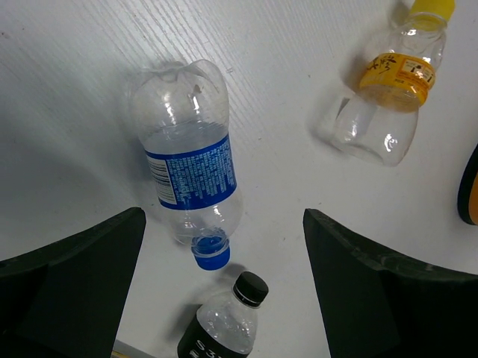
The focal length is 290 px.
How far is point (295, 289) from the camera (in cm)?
36.6
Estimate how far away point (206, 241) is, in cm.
22.5
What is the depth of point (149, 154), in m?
0.18
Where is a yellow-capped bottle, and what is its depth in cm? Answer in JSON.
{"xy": [376, 126], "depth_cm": 25.0}
